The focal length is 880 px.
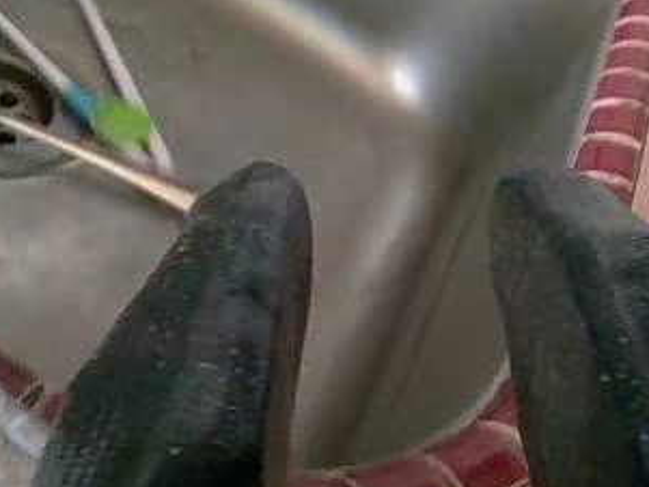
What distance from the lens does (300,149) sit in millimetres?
410

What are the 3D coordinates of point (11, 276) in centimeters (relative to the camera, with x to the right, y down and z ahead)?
(-12.0, 1.2, 33.6)

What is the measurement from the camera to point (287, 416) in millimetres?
73

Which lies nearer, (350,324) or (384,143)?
(350,324)

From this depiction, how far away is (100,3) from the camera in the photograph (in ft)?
1.342

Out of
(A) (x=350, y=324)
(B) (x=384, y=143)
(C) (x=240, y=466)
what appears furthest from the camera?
(B) (x=384, y=143)

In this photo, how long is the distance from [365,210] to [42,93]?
0.153 m

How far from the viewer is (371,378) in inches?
13.46

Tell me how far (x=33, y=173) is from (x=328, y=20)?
16.4 centimetres

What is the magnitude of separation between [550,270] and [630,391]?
1.7 cm

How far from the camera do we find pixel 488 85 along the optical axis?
0.372m

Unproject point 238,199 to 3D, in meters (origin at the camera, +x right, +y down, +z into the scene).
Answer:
(-0.009, -0.005, 0.088)

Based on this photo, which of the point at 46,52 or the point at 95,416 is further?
the point at 46,52

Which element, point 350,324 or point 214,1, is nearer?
point 350,324

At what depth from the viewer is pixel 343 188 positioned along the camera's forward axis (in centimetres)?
40.5

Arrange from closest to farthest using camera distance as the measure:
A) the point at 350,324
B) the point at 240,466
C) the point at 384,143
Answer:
the point at 240,466 < the point at 350,324 < the point at 384,143

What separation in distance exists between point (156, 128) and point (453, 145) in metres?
0.133

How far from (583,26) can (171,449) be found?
296 mm

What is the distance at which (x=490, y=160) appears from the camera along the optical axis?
343 millimetres

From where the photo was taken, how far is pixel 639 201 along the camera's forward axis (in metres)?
0.235

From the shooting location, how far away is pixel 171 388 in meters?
0.063

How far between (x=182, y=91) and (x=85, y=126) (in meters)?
0.050

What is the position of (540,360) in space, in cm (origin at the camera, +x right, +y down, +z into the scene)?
(2.0, 1.1, 8.2)
